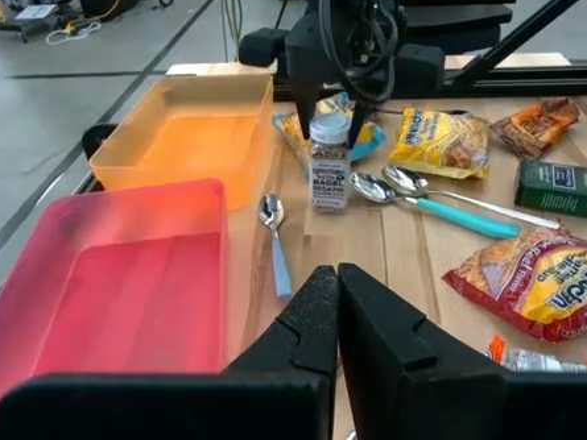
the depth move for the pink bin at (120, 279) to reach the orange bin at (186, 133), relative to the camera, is farther
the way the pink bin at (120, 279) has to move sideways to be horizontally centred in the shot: right.
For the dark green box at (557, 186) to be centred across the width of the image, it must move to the left.
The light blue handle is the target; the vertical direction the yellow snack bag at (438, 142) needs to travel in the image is down.
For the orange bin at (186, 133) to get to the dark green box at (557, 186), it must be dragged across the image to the right.
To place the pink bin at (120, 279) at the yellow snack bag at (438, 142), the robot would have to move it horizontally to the right in the image.
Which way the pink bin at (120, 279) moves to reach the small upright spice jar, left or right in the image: right.
